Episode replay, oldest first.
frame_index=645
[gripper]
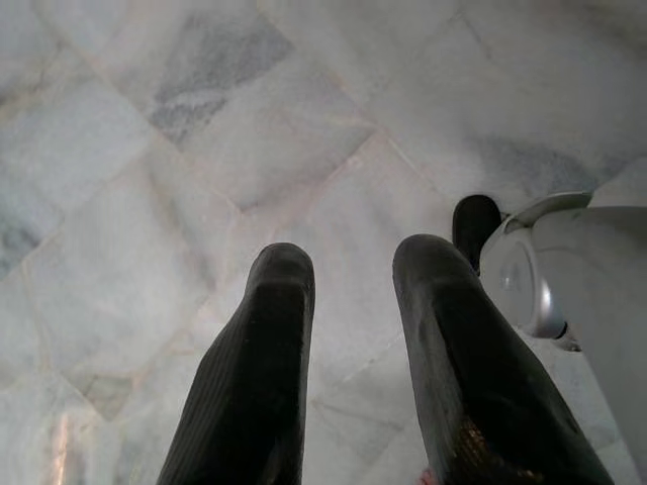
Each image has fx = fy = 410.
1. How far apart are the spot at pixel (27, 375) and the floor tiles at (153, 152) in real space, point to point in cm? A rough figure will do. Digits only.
48
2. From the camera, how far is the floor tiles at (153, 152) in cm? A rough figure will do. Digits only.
67
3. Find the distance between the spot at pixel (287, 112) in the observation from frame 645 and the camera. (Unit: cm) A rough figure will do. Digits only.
63
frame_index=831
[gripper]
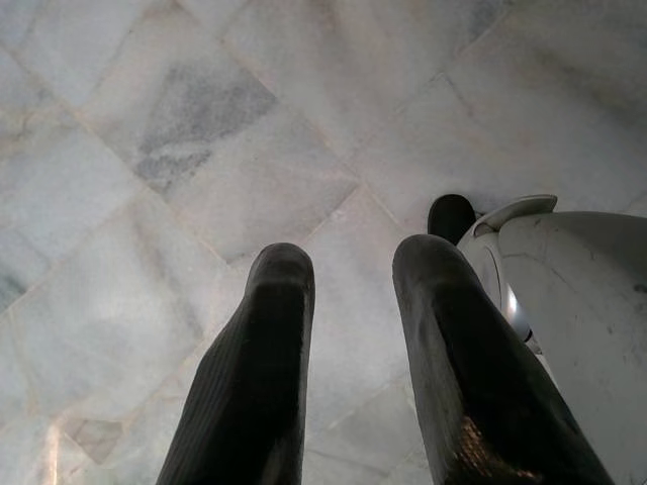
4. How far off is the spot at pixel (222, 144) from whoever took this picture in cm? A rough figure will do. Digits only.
64
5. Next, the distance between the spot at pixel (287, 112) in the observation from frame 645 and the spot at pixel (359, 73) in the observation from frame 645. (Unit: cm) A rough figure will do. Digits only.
12
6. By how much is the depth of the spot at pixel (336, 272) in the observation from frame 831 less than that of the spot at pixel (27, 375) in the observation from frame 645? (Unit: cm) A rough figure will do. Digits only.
11
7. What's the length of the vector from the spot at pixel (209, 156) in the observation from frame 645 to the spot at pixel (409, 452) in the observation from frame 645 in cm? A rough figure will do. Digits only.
57
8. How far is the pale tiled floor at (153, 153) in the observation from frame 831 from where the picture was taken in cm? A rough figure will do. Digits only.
66
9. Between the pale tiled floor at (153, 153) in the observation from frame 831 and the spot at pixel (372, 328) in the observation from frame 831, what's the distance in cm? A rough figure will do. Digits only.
45
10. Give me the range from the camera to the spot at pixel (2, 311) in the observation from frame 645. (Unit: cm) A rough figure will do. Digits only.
75
